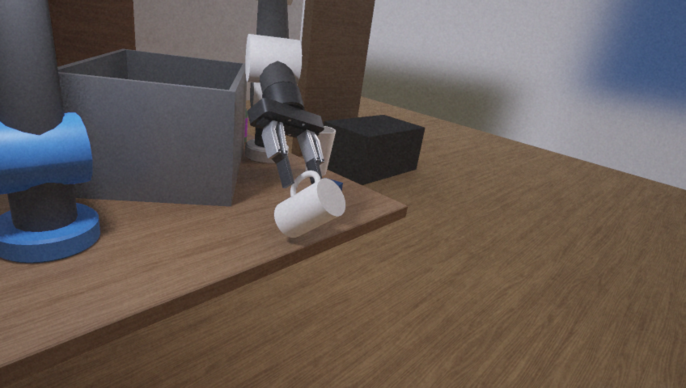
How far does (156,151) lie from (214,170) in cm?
10.4

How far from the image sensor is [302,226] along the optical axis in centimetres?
67.8

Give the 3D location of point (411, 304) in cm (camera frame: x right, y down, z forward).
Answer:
(29.1, 46.9, 179.1)

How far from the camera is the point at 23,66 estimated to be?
0.511 meters

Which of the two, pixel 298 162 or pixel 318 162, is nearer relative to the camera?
pixel 318 162

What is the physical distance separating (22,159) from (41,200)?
66mm

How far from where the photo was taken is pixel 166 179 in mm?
772

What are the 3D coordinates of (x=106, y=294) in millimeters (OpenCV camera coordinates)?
(-301, 128, 536)

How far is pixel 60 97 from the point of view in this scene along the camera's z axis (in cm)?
56.5

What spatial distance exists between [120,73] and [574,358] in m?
1.794

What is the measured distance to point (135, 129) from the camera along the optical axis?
2.390ft

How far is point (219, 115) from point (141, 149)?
15.1 cm

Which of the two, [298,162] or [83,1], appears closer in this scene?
[298,162]

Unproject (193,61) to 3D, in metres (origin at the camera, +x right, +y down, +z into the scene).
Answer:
(-0.375, -0.332, 1.058)

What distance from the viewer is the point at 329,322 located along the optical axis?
5.308 feet

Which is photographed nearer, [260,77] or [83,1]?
[260,77]

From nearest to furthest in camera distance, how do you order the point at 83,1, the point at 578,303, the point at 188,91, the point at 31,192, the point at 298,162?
the point at 31,192 → the point at 188,91 → the point at 298,162 → the point at 83,1 → the point at 578,303

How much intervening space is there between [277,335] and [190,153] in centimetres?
95.6

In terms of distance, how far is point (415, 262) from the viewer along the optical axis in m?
2.115

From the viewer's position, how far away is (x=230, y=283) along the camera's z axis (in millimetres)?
615

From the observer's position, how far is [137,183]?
2.517 feet

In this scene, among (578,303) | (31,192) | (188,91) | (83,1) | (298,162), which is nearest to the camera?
(31,192)

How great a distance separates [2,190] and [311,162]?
0.435m
